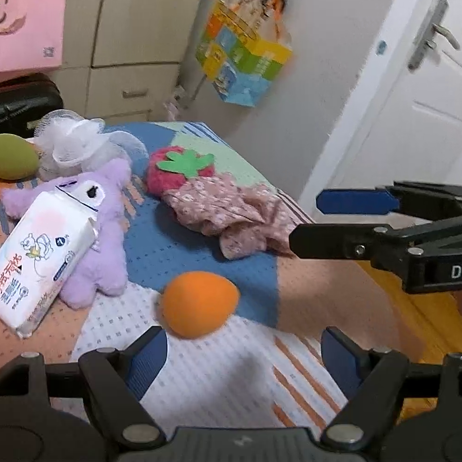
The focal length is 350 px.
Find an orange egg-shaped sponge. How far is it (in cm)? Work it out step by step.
Location: (200, 303)
Endpoints: (180, 337), (212, 272)
Size in pixels = sqrt((212 - 180)**2 + (337 - 272)**2) = 72 px
Real size ~ 4.5 cm
Depth = focal length * real size / size in pixels = 350 * 4.5 / 72 = 21.9 cm
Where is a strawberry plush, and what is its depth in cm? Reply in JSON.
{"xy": [181, 169], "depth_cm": 28.3}
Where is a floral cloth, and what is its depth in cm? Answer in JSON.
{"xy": [237, 216], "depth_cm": 22.8}
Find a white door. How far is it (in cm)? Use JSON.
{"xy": [432, 81], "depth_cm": 80.3}
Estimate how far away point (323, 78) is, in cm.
72.6
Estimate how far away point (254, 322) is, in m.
0.240
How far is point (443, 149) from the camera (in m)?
1.162
